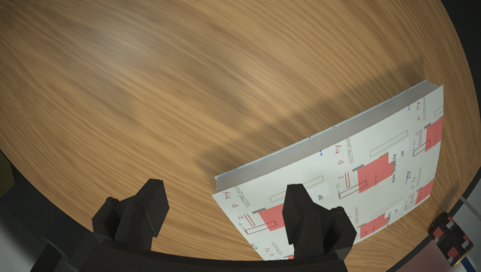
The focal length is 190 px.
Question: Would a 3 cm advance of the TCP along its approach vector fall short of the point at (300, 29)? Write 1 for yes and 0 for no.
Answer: 1

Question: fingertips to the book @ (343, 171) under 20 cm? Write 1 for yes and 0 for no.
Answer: 1

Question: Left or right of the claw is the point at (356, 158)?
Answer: In the photo, the point at (356, 158) is found to the right of the gripper.

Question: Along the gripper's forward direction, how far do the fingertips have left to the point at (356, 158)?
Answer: Counting only the direction the gripper points, the point at (356, 158) is ahead of the jaw tips by 2.6 cm.

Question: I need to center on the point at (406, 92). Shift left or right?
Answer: In the photo, the point at (406, 92) is found to the right of the gripper.

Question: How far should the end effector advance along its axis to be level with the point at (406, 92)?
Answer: The gripper's remaining advance to be level with the point at (406, 92) is 4.8 cm.

